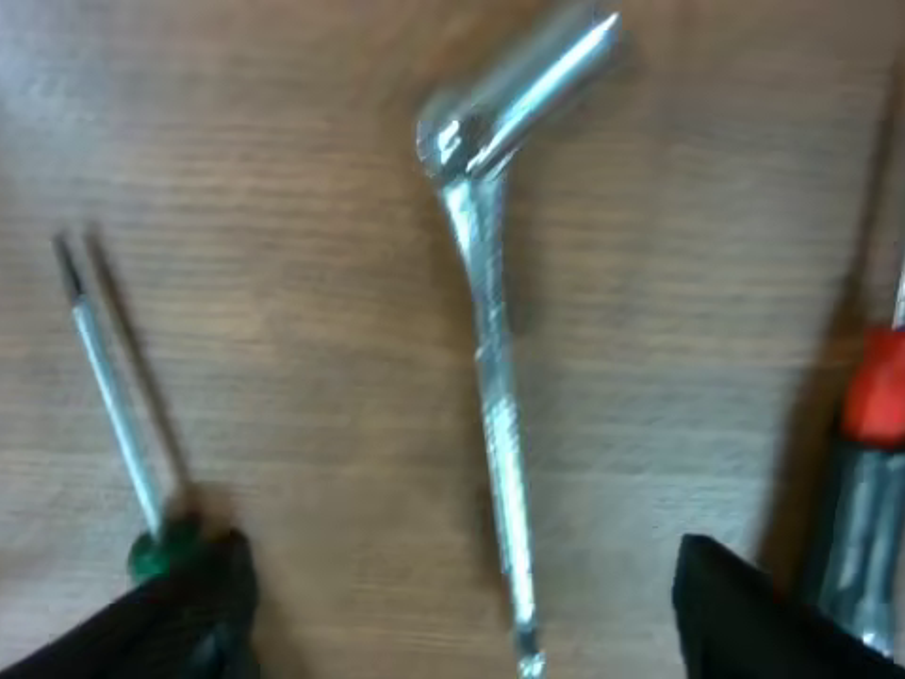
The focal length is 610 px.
Will the fingertips stop short of the green-handled screwdriver at (x=115, y=425) if the gripper is pushed forward 2 centimeters?
[a] Yes
[b] No
Answer:
a
In the frame, are the gripper jaws left or right of the red-and-black screwdriver at (x=888, y=408)?
[a] right
[b] left
Answer:
b
As pictured, are the gripper fingers to the right or the left of the green-handled screwdriver at (x=115, y=425)?
[a] right
[b] left
Answer:
a
